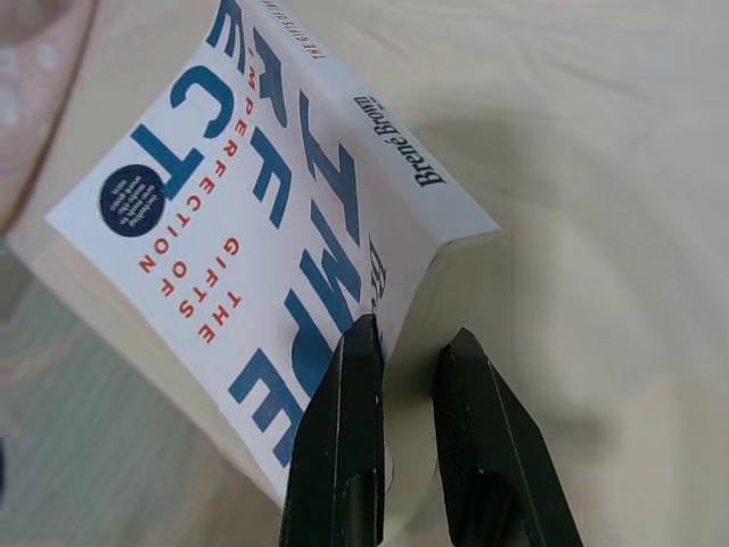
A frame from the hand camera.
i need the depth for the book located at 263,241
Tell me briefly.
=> 152 millimetres.
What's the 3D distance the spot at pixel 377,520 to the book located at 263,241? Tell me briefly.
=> 101 millimetres or so.
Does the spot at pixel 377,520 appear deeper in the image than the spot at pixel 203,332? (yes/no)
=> No
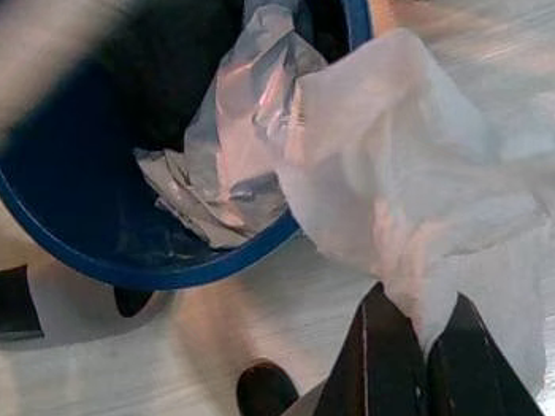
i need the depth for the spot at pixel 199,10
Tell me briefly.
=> 538 millimetres.
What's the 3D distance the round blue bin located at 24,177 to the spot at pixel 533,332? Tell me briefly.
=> 453 millimetres or so.
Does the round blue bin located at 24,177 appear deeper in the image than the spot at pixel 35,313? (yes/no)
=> No
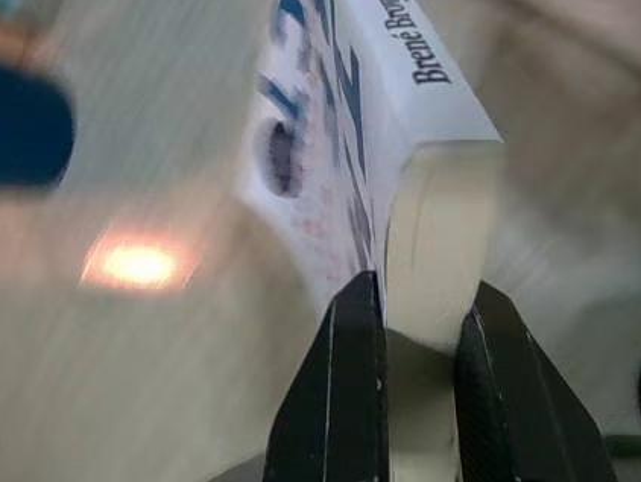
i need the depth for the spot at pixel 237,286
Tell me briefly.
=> 882 millimetres.
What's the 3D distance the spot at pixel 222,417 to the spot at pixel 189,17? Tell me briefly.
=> 588 millimetres or so.
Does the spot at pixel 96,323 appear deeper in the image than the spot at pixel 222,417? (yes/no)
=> Yes
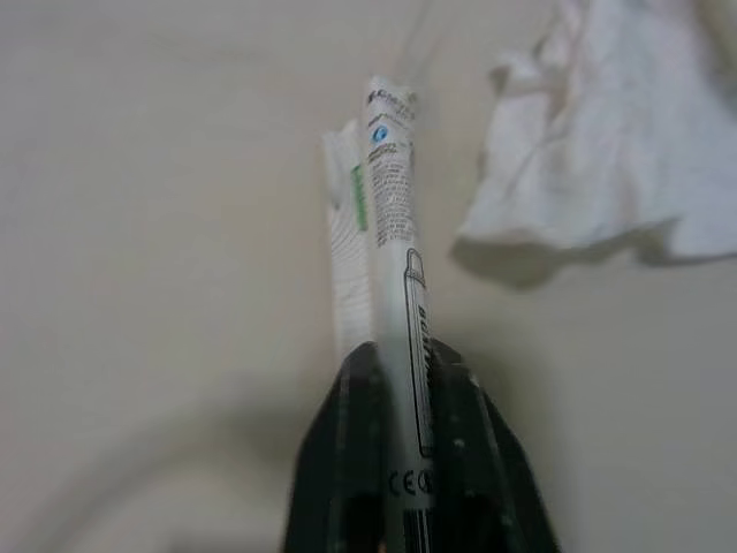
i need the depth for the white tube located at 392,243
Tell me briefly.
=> 94 millimetres.
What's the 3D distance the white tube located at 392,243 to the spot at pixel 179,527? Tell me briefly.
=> 71 millimetres or so.
